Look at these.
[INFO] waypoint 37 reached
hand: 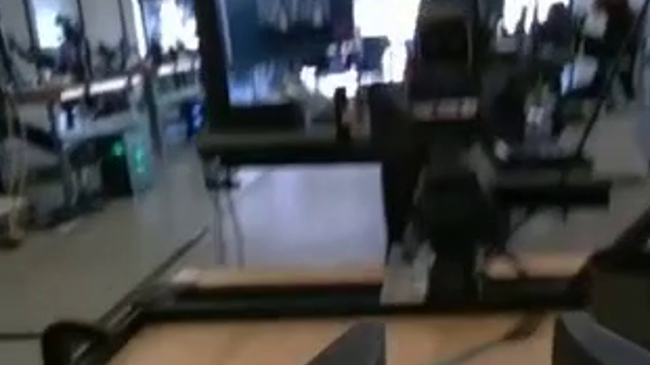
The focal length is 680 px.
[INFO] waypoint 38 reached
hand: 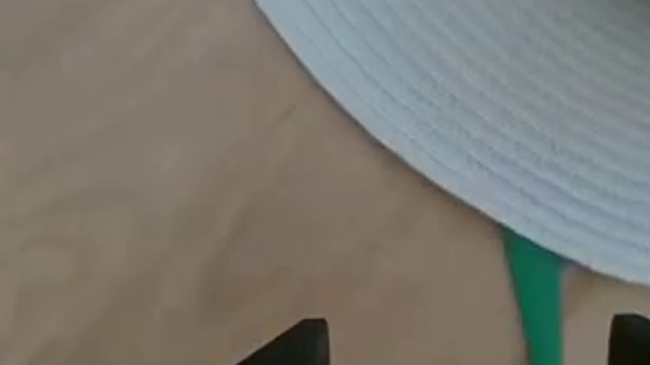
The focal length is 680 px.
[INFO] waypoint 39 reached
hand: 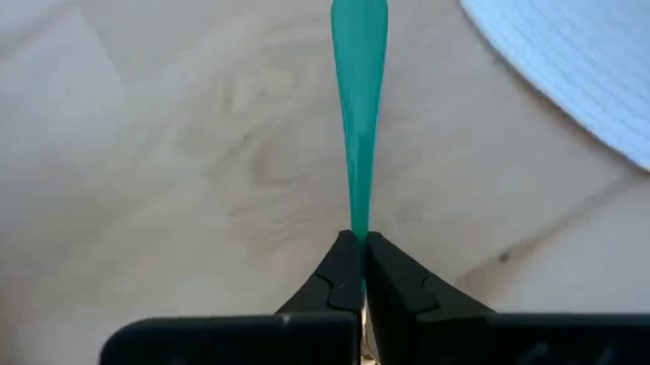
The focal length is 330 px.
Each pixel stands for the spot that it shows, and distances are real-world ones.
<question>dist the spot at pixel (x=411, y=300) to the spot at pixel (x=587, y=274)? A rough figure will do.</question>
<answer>The distance is about 0.1 meters.</answer>
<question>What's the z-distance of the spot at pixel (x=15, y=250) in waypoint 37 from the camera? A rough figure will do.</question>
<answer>4.2 meters.</answer>
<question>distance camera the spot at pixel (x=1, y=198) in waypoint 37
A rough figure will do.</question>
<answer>The camera is 4.8 meters from the spot at pixel (x=1, y=198) in waypoint 37.</answer>
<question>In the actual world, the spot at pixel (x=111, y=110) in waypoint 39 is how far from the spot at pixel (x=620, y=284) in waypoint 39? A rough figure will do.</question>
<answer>~0.2 meters</answer>
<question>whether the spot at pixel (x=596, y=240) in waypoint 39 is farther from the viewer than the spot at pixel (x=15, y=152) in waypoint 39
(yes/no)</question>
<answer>No</answer>
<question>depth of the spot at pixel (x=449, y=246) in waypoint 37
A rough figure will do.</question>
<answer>0.8 meters.</answer>
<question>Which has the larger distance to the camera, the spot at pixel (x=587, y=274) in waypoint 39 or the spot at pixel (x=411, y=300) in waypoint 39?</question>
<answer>the spot at pixel (x=587, y=274) in waypoint 39</answer>
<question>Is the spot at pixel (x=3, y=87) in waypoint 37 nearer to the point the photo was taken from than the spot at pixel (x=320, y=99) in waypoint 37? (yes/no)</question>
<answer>No</answer>
